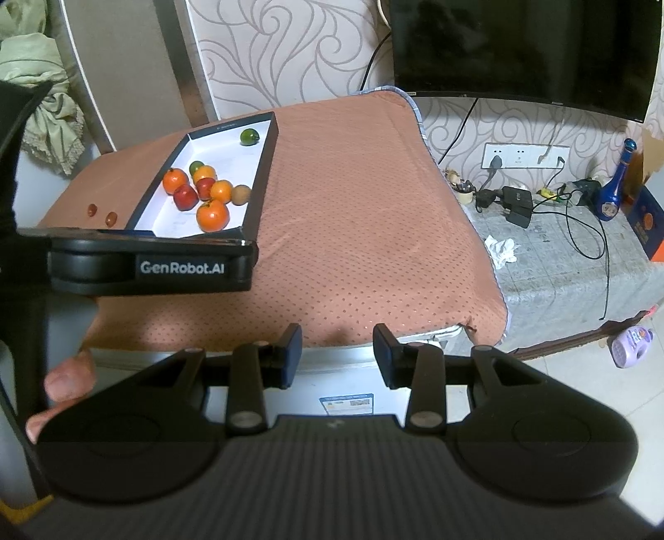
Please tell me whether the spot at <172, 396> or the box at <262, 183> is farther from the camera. the box at <262, 183>
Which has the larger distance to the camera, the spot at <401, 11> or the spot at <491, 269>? the spot at <401, 11>
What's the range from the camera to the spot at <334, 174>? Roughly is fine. 40 centimeters
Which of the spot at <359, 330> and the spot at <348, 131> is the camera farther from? the spot at <348, 131>
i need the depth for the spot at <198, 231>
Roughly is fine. 35 centimeters
